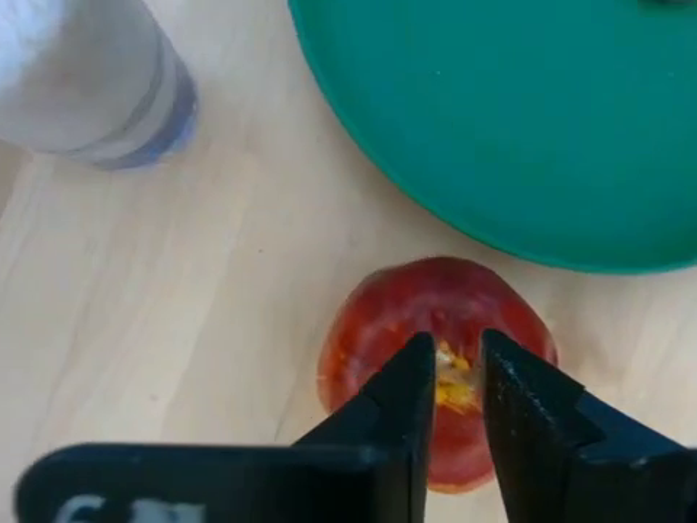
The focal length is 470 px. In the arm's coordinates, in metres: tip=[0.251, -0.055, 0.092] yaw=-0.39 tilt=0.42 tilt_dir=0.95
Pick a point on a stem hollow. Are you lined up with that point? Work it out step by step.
Stem hollow: pixel (452, 391)
Going straight down, the gripper lands at: (407, 322)
Offset right in the image ~ 0.006 m
Offset up in the image ~ -0.016 m
Image right, in the arm's axes = (cos(yaw), sin(yaw)) = (cos(-0.39), sin(-0.39)) = (0.925, -0.380)
Image up, in the arm's axes = (-sin(yaw), cos(yaw)) = (0.380, 0.925)
Move = offset right * image right + offset up * image up = 0.006 * (0.925, -0.380) + (-0.016) * (0.380, 0.925) = (-0.001, -0.017) m
Target = tip + move = (0.251, -0.055) + (-0.001, -0.017) = (0.250, -0.072) m
Distance to move = sqrt((-0.001)**2 + (-0.017)**2) = 0.017 m
Lined up (within 0.02 m)? 0.017 < 0.02, so yes
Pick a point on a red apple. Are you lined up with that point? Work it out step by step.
Red apple: pixel (458, 308)
Going straight down, the gripper lands at: (407, 322)
Offset right in the image ~ 0.008 m
Offset up in the image ~ 0.009 m
Image right, in the arm's axes = (cos(yaw), sin(yaw)) = (cos(-0.39), sin(-0.39)) = (0.925, -0.380)
Image up, in the arm's axes = (-sin(yaw), cos(yaw)) = (0.380, 0.925)
Move = offset right * image right + offset up * image up = 0.008 * (0.925, -0.380) + 0.009 * (0.380, 0.925) = (0.011, 0.005) m
Target = tip + move = (0.251, -0.055) + (0.011, 0.005) = (0.262, -0.050) m
Distance to move = sqrt(0.011**2 + 0.005**2) = 0.012 m
Lined up (within 0.02 m)? 0.012 < 0.02, so yes
